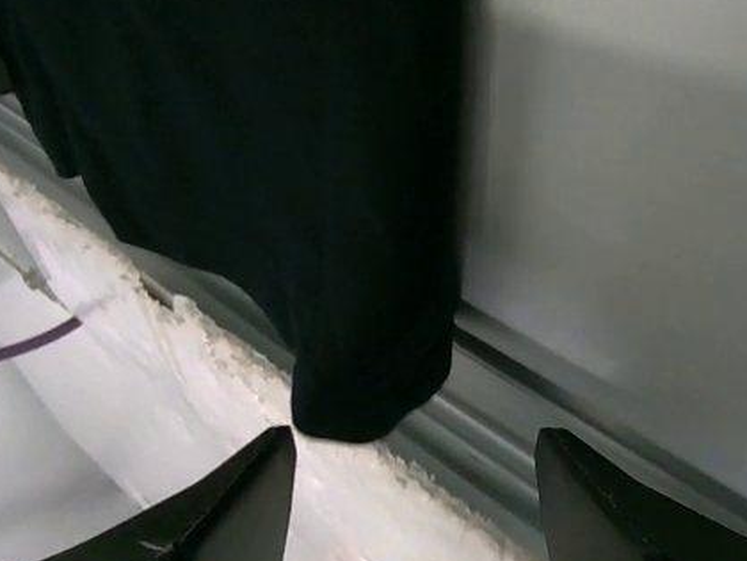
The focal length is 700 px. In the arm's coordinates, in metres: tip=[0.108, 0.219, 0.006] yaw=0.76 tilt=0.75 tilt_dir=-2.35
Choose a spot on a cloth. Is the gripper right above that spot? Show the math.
Cloth: pixel (242, 66)
Where the gripper would land: (470, 391)
Error right in the image ≈ -0.050 m
Error up in the image ≈ 0.063 m
Image right, in the arm's axes = (cos(yaw), sin(yaw)) = (cos(0.76), sin(0.76)) = (0.725, 0.689)
Image up, in the arm's axes = (-sin(yaw), cos(yaw)) = (-0.689, 0.725)
Move = error right · image right + error up · image up = -0.050 · (0.725, 0.689) + 0.063 · (-0.689, 0.725) = (-0.080, 0.011) m
New position = tip + move = (0.108, 0.219) + (-0.080, 0.011) = (0.028, 0.230) m
Length of the move = √((-0.080)² + 0.011²) = 0.081 m
Lined up (within 0.02 m)? 0.081 ≥ 0.02, so no
